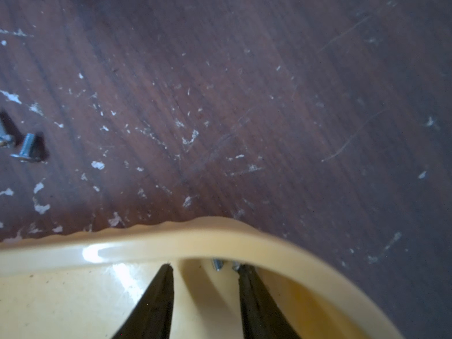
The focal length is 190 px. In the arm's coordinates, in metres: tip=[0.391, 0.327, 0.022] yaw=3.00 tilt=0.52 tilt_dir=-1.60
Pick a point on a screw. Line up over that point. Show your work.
Screw: at (3, 140)
Spot straight below the gripper: (204, 270)
Error right in the picture ≈ -0.118 m
Error up in the picture ≈ 0.066 m
Picture right, in the arm's axes = (cos(yaw), sin(yaw)) = (cos(3.00), sin(3.00)) = (-0.990, 0.141)
Picture up, in the arm's axes = (-sin(yaw), cos(yaw)) = (-0.141, -0.990)
Move = error right × picture right + error up × picture up = -0.118 × (-0.990, 0.141) + 0.066 × (-0.141, -0.990) = (0.108, -0.082) m
Target = tip + move = (0.391, 0.327) + (0.108, -0.082) = (0.499, 0.245) m
Distance to move = √(0.108² + (-0.082)²) = 0.136 m
Lined up before the move (within 0.02 m)? 0.136 ≥ 0.02, so no
